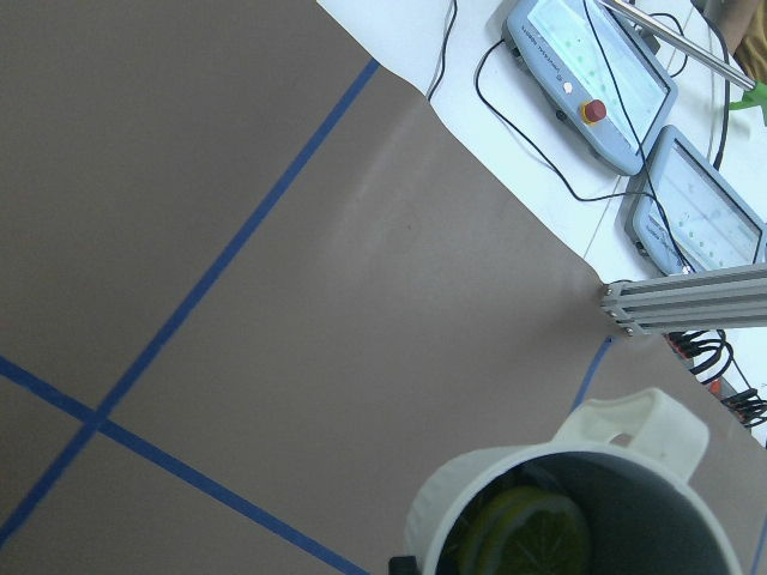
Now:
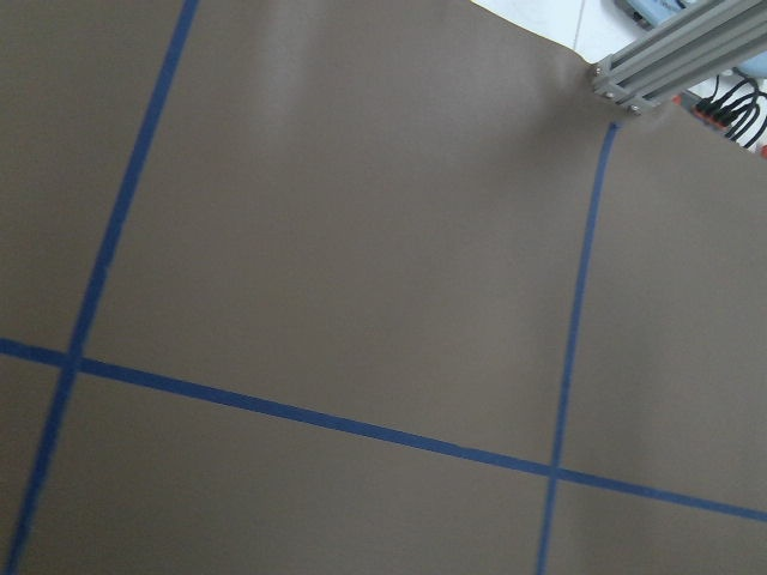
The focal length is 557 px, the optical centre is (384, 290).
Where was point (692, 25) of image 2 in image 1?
[702, 289]
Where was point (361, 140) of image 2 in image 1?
[405, 288]
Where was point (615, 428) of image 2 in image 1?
out of view
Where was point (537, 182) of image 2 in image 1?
[536, 368]
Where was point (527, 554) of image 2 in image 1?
out of view
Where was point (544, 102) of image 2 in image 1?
[560, 302]
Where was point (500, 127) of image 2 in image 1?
[519, 312]
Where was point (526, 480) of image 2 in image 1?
out of view
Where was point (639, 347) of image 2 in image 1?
hidden
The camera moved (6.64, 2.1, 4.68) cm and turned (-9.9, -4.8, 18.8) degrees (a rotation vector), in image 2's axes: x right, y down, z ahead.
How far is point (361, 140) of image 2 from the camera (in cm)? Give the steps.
Same point in image 1: (405, 288)
Lens distortion: small
Without the rotation = (405, 288) rotated by (9.9, 4.8, -18.8) degrees = (434, 177)
Shift in x = 434 - 361 = 73 px
Pixels from centre = 434 - 384 = 50 px
Depth = (focal length * move right - pixels from centre * move ahead) / shift = (557 * 6.64 - 50 * 4.68) / 73 = (3698.48 - 234) / 73 = 3464.48 / 73 = 47.5 cm
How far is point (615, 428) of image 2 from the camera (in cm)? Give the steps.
Same point in image 1: out of view, so can't triangulate
Depth: about 53.5 cm
